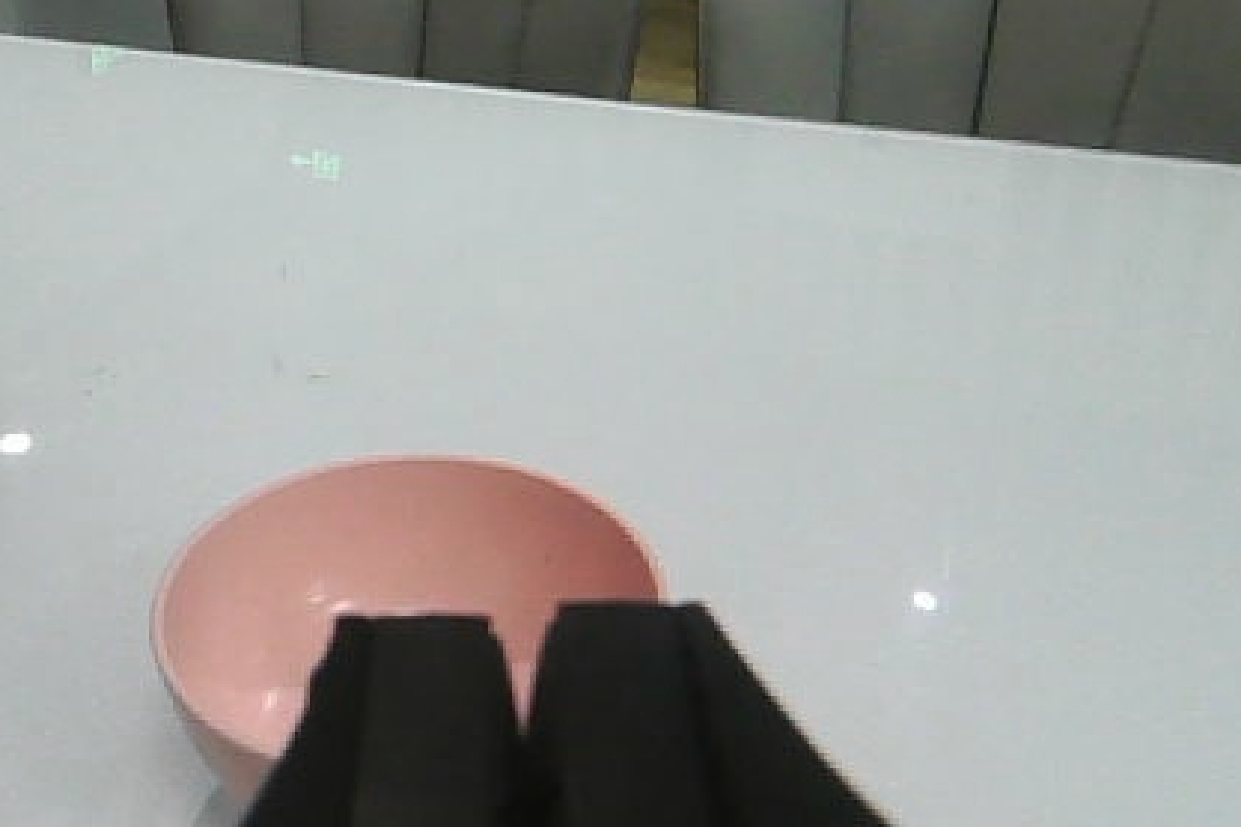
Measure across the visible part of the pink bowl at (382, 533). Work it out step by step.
Actual size ≈ 13.4 cm
Opposite edges: (164, 671), (616, 521)
Apparent size = sqrt((616 - 164)^2 + (671 - 521)^2) = 476 px
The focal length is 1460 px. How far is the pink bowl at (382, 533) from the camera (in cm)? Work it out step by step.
Depth = focal length * actual size / apparent size = 1460 * 13.4 / 476 = 41.1 cm
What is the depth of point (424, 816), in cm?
8.5
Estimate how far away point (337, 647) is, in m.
0.106
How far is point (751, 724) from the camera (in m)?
0.094
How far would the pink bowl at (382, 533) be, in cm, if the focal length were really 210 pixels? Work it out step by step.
Depth = focal length * actual size / apparent size = 210 * 13.4 / 476 = 5.9 cm
